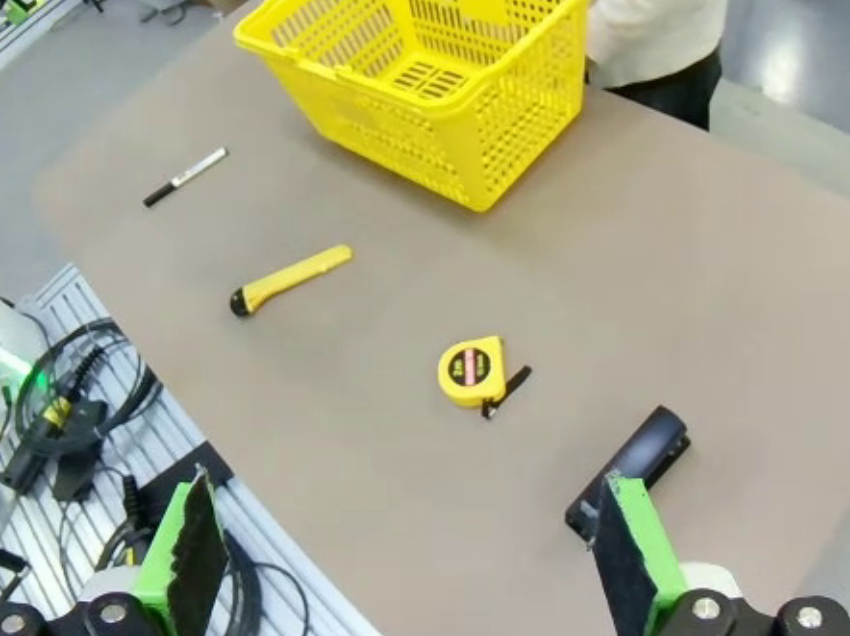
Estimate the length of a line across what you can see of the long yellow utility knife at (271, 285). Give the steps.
Real span ≈ 14.2 cm
Opposite edges: (231, 308), (346, 246)
Apparent span = √((346 - 231)² + (308 - 246)²) = 131 px
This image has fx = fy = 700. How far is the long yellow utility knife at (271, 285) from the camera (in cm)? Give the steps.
Depth = focal length · real span / apparent span = 700 · 14.2 / 131 = 75.9 cm
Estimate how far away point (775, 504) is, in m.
0.477
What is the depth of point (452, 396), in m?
0.600
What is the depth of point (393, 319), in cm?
69.2
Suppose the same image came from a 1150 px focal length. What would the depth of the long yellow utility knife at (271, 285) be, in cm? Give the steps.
Depth = focal length · real span / apparent span = 1150 · 14.2 / 131 = 124.7 cm
